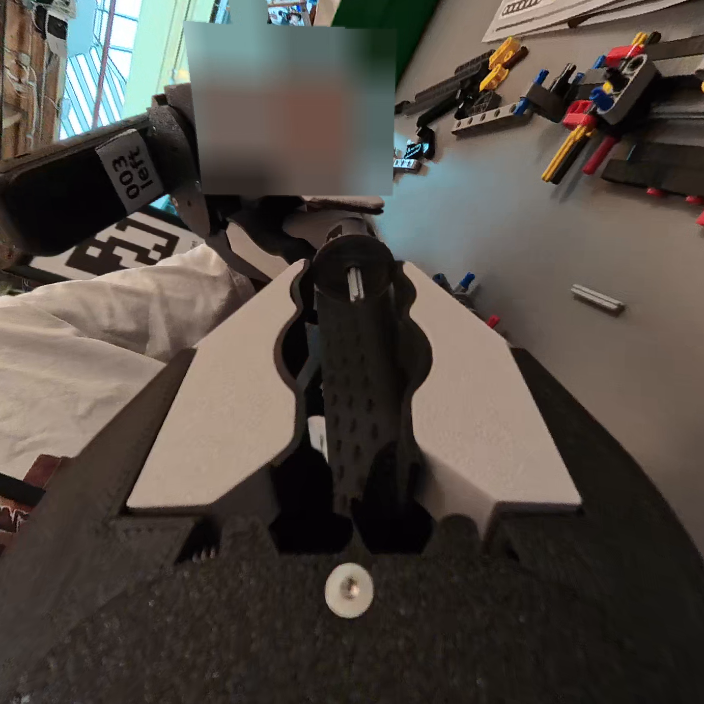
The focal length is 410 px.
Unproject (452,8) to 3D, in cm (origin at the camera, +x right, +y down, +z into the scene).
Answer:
(10.4, -35.4, 38.0)

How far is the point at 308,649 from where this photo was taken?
4.9 cm

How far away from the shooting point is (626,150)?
16.5cm

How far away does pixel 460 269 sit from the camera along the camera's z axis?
25.6 cm

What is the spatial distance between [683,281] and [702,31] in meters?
0.098

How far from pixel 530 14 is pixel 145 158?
0.867 ft

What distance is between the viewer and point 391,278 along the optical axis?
142mm

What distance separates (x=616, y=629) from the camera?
50 mm

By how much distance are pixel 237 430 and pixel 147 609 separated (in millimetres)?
30

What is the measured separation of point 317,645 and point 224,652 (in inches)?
0.40

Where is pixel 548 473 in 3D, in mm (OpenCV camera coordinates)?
(32, 19, 69)

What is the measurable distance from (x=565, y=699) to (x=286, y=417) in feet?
0.175

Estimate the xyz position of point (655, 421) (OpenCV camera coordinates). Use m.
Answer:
(0.100, 0.021, 0.136)

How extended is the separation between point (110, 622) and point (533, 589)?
0.163ft

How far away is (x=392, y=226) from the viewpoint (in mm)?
376

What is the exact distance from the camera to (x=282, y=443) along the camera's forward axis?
75mm

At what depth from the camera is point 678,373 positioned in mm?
132

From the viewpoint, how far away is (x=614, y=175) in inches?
6.29
